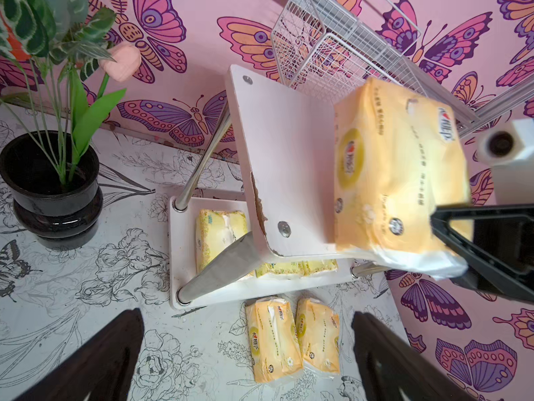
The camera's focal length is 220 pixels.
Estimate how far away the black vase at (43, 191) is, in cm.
27.7
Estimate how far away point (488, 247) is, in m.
0.173
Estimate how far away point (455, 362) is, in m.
0.618
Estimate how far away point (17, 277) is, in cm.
34.0
